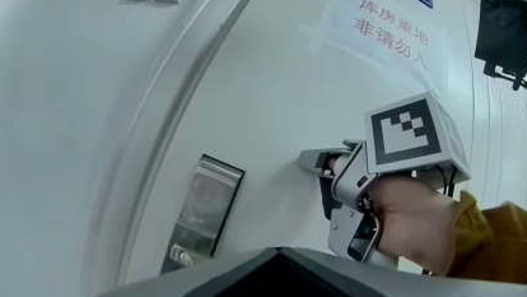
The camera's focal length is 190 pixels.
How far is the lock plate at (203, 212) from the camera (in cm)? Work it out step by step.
True span: about 7.0 cm
Opposite edges: (179, 212), (224, 229)
Span in the image = sqrt((224 - 179)^2 + (229 - 212)^2) = 48 px
Depth = focal length * true span / span in the image = 190 * 7.0 / 48 = 27.7 cm
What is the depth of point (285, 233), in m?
0.281
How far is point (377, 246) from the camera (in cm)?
15.6
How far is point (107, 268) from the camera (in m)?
0.266
